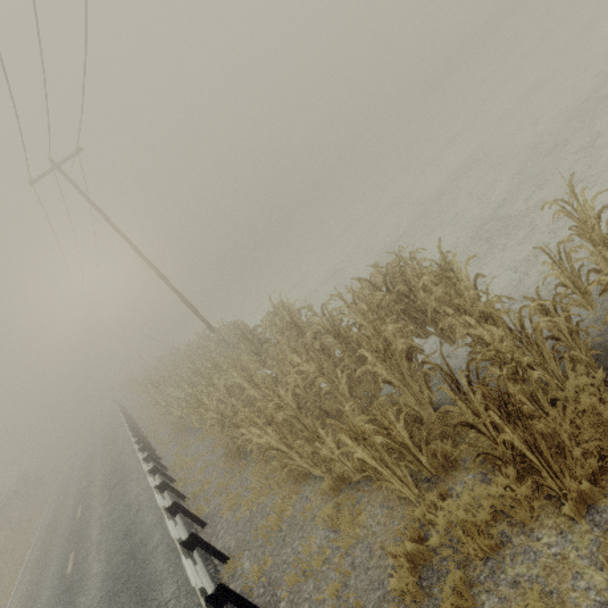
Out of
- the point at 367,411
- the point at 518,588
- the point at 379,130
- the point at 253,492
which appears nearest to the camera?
the point at 518,588

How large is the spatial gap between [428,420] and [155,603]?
6.31m

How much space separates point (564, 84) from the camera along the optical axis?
623 inches

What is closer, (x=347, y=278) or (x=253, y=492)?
(x=253, y=492)

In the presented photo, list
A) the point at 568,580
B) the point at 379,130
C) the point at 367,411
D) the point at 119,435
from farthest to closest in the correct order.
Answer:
the point at 379,130
the point at 119,435
the point at 367,411
the point at 568,580

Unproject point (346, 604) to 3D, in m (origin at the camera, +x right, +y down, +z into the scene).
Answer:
(0.51, 3.61, 4.80)

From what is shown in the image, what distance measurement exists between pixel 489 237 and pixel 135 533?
12.3m

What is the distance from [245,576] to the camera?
6.50 metres

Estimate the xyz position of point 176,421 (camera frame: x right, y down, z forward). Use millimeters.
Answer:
(-5059, 4782, 16993)

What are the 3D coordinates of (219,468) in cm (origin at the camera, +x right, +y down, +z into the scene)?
(-226, 445, 1125)

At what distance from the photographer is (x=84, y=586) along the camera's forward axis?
11267 millimetres

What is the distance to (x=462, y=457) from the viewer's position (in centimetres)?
527

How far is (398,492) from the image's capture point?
500 cm

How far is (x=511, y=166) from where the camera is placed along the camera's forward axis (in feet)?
43.1

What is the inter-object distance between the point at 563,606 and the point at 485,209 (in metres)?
10.6

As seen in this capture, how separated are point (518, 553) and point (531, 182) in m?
9.97

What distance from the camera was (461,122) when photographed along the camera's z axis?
2672 cm

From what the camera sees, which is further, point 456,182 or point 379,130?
point 379,130

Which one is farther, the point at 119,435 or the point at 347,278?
the point at 119,435
